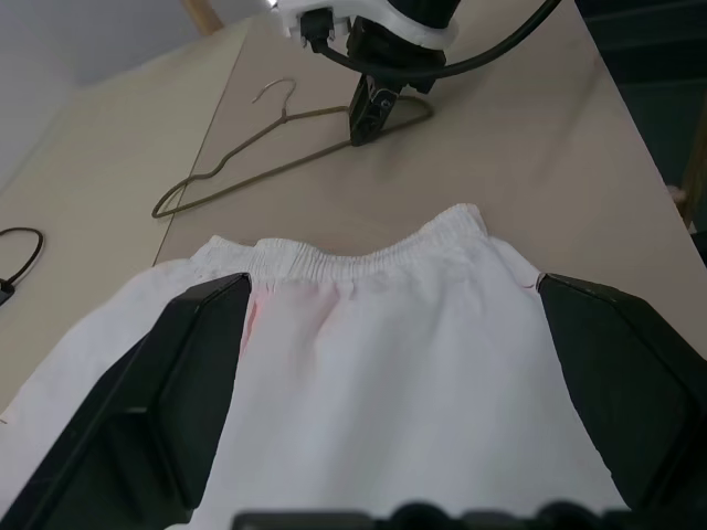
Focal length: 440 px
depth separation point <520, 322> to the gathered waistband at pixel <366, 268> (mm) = 54
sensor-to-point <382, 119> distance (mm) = 339
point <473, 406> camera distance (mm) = 203
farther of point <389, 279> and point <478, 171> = point <478, 171>
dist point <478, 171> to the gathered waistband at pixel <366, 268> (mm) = 107
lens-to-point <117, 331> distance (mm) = 313
